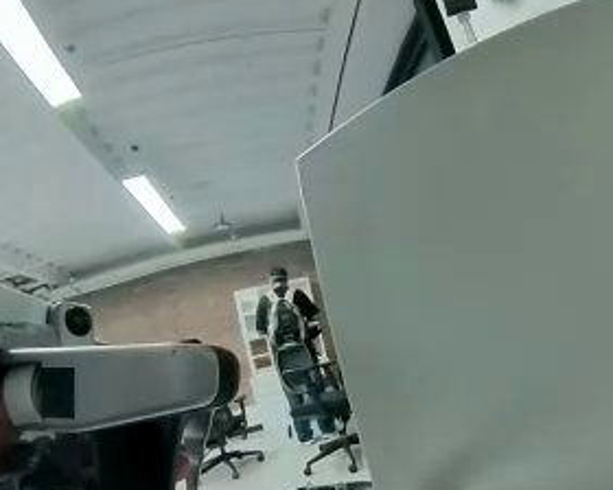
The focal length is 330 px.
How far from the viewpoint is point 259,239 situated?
476.8 centimetres

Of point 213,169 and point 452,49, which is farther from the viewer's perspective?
point 213,169

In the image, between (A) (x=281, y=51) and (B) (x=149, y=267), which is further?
(B) (x=149, y=267)

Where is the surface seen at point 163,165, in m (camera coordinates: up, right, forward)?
(0.776, -1.353, 3.313)

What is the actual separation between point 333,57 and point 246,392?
3.837m

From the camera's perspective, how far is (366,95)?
248.5 cm

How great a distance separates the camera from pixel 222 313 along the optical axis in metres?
4.596

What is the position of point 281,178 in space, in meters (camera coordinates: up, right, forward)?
(0.759, -0.293, 4.020)

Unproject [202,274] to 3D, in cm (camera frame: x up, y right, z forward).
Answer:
(-36.6, -143.6, 477.7)

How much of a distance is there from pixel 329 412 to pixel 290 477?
0.599 metres

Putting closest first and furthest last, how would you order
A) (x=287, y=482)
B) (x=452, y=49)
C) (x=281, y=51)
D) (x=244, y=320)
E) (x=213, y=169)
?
(x=452, y=49) → (x=287, y=482) → (x=281, y=51) → (x=213, y=169) → (x=244, y=320)

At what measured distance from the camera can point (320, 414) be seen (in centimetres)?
209.4

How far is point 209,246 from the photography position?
15.462 ft

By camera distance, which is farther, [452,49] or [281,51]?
[281,51]

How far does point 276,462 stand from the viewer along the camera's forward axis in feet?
8.120

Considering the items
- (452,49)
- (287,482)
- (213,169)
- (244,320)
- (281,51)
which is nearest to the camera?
(452,49)

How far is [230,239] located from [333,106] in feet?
8.614

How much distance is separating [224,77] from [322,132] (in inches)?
37.56

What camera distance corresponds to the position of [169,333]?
4.579 m

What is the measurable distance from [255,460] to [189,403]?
319.4 cm

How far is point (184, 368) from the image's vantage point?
0.127m

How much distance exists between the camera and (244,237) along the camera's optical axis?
15.693ft

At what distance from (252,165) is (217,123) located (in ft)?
2.475
